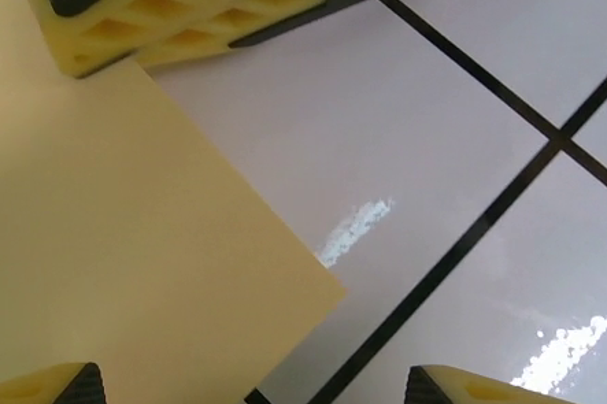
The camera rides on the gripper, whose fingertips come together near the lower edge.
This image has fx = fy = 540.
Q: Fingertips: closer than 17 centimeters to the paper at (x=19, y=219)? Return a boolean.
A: true
